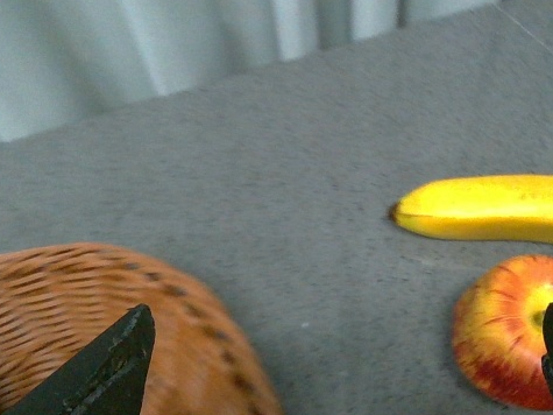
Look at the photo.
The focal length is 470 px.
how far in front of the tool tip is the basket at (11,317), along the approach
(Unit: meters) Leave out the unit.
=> 0.105
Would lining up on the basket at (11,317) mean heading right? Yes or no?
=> No.
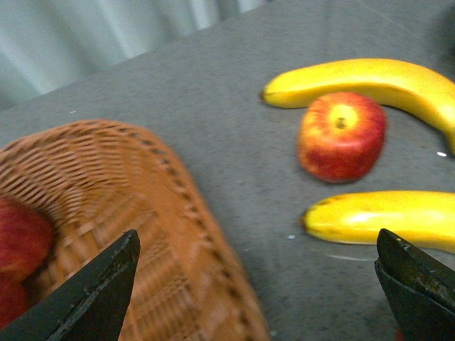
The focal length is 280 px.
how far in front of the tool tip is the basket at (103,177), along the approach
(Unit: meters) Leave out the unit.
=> 0.161
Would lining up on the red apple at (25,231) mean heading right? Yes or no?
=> No.
